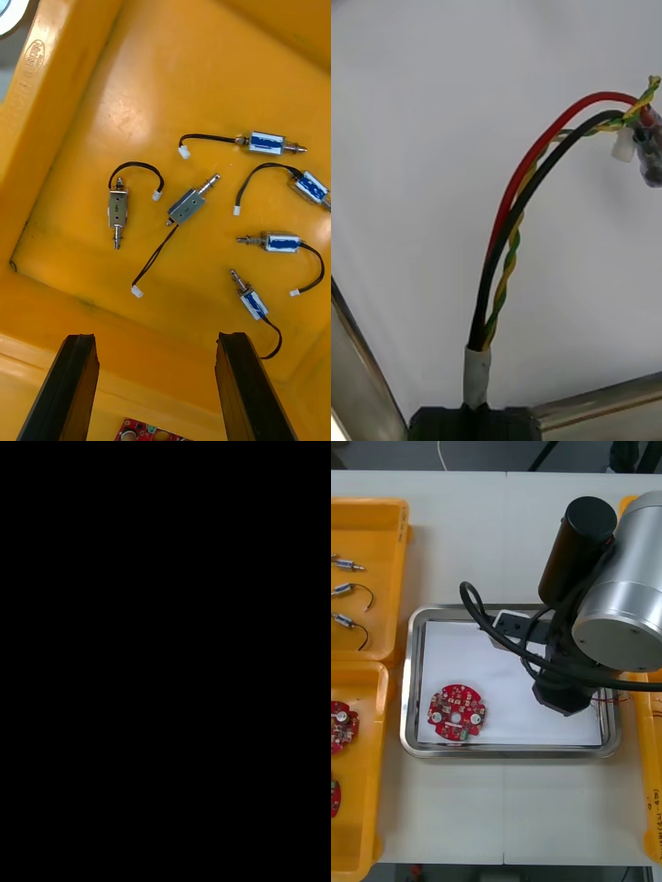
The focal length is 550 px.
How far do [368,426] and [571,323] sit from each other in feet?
0.309

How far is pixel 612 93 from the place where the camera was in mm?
190

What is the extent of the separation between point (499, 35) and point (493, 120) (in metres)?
0.030

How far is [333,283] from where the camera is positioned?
0.228 m

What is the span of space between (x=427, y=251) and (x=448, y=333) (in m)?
0.038

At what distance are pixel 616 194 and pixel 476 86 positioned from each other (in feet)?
0.214

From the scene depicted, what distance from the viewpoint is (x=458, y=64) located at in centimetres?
19.0

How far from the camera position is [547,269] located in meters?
0.220

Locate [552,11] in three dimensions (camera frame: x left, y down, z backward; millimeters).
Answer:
(-19, -71, -181)

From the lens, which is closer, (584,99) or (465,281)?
(584,99)

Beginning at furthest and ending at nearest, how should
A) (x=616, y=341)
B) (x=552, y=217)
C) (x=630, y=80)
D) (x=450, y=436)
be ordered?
1. (x=616, y=341)
2. (x=552, y=217)
3. (x=630, y=80)
4. (x=450, y=436)

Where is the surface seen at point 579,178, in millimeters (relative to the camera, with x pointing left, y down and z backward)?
(-31, -16, -204)

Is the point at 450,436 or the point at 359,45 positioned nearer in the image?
the point at 450,436

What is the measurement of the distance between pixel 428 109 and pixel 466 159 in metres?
0.023

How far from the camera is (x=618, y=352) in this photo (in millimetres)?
233

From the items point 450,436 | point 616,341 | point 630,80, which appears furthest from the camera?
point 616,341

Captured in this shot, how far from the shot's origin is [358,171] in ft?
0.685

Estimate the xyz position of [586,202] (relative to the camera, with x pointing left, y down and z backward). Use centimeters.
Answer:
(-3.3, -0.7, -20.8)

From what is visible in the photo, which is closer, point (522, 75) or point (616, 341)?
point (522, 75)

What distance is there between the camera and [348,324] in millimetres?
233

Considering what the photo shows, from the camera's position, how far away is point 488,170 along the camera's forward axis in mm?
205

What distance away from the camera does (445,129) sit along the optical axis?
20.0 centimetres

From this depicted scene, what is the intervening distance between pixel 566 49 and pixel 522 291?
96mm
